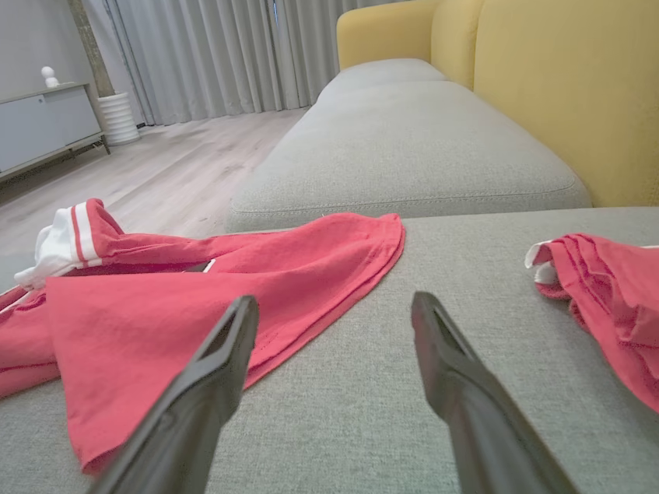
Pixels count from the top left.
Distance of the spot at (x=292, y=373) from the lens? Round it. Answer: Roughly 0.21 m
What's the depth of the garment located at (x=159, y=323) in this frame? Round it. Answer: Roughly 0.23 m
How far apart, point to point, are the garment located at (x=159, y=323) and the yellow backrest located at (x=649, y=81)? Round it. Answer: Roughly 0.59 m
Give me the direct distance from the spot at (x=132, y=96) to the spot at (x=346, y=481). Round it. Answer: Roughly 4.23 m
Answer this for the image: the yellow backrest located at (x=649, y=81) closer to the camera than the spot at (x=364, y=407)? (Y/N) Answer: N
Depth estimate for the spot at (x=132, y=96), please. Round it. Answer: Roughly 3.65 m
